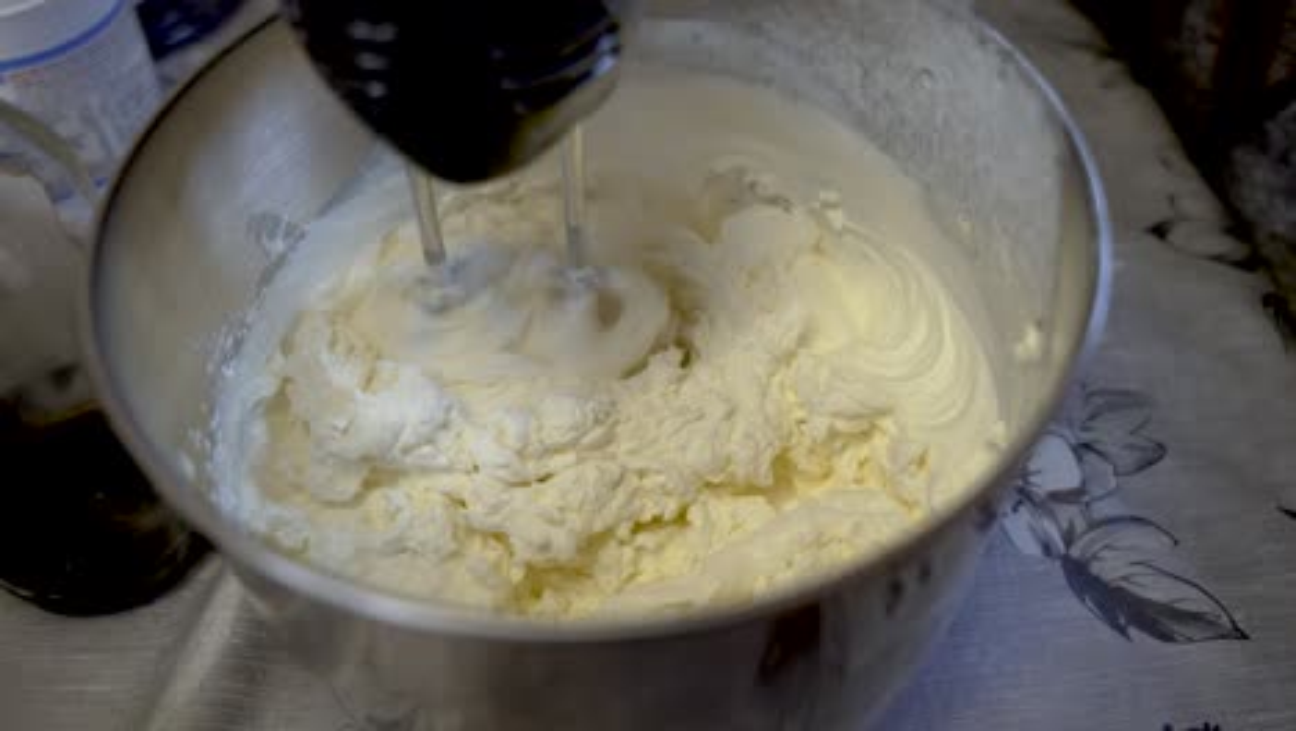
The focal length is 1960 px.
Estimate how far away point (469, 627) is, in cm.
41.4
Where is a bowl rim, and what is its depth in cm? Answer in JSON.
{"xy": [571, 629], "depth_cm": 41.1}
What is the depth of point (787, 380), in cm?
57.2
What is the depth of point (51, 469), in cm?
56.3
